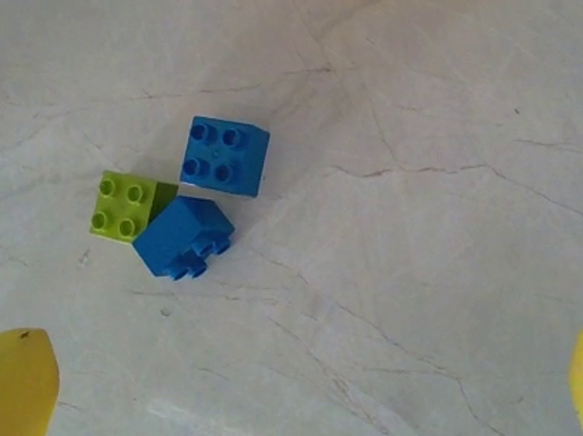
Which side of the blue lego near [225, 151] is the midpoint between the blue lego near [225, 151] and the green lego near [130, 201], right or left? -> left
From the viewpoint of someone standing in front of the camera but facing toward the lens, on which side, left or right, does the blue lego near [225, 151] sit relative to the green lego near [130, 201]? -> left
